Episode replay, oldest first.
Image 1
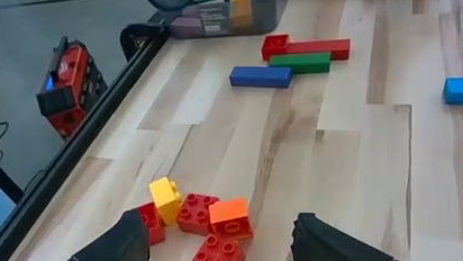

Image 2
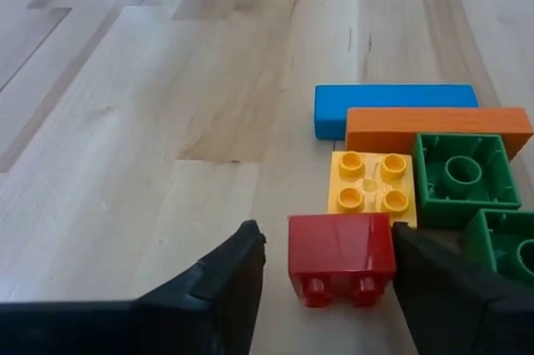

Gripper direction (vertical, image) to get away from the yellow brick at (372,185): down.
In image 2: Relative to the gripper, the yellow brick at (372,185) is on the right.
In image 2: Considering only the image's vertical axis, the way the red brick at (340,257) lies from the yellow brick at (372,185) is down.
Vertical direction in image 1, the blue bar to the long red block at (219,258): down.
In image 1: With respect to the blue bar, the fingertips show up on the left side of the frame.
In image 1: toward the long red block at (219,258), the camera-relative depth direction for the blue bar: closer
